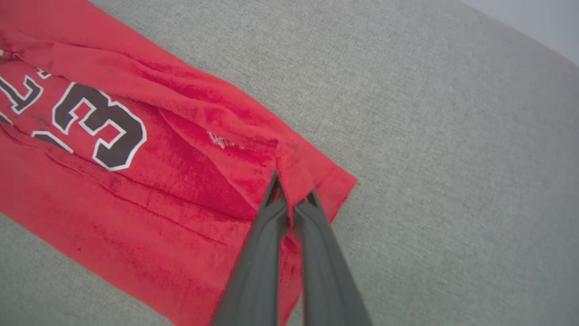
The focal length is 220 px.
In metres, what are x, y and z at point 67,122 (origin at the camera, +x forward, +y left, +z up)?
(0.159, 0.164, 0.028)

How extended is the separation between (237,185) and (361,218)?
0.300 ft

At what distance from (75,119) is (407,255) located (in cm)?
26.3

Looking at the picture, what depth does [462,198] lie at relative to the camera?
0.556 ft

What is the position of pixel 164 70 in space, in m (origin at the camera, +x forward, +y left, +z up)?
(0.168, 0.095, 0.068)

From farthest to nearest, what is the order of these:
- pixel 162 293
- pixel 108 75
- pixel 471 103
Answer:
pixel 471 103 > pixel 108 75 > pixel 162 293

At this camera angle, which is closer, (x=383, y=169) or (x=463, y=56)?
(x=383, y=169)

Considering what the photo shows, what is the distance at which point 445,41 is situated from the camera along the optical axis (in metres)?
0.216

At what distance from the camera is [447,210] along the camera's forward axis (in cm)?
16.6

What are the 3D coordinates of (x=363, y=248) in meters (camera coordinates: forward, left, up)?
(0.155, -0.054, -0.063)

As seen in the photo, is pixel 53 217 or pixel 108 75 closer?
pixel 53 217

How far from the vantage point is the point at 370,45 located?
7.88 inches

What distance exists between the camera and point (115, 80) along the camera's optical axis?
16.3cm

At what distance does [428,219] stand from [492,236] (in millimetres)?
55

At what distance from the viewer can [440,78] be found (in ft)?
0.652

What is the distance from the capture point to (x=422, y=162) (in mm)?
174

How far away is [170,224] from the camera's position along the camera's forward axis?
149mm

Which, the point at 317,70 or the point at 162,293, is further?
the point at 317,70

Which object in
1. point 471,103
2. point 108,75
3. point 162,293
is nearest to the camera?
point 162,293

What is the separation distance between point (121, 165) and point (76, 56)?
10.0 centimetres

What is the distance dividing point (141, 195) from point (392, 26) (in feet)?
0.860

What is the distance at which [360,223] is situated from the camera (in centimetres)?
15.9

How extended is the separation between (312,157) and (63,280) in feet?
0.639
